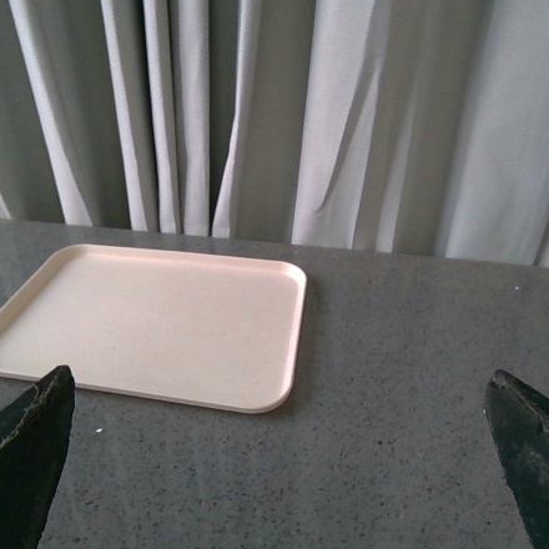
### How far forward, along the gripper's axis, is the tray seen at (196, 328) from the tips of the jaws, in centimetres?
About 32.7 centimetres along the axis.

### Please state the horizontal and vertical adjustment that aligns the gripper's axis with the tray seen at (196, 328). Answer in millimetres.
It's 53 millimetres to the left and 230 millimetres down.

